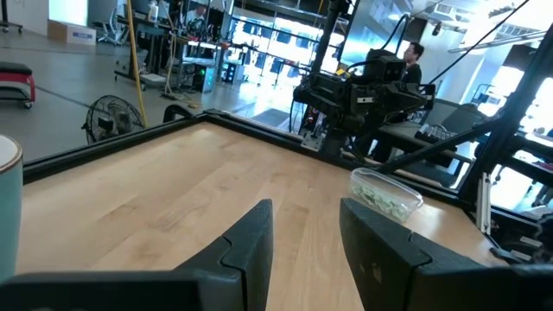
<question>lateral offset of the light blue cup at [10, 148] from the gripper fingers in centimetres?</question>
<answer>Left 21.0 cm</answer>
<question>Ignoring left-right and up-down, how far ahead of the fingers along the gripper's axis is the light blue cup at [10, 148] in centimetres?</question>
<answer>9.9 cm</answer>
